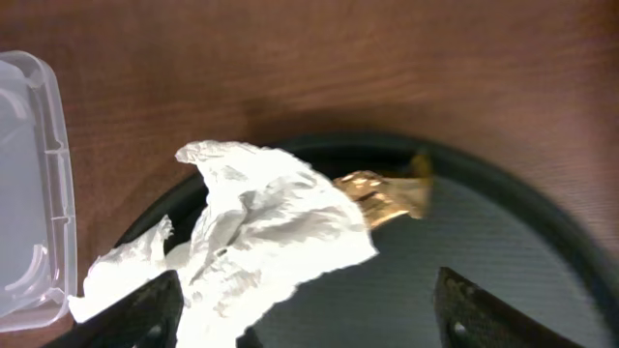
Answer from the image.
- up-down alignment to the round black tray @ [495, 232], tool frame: down 46 mm
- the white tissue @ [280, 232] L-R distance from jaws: left 16 mm
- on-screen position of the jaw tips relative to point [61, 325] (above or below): above
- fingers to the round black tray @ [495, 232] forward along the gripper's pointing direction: 88 mm
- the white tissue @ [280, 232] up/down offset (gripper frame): down 33 mm
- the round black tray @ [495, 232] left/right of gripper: right
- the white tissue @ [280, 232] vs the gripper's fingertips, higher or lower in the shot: higher
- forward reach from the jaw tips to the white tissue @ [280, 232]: 72 mm
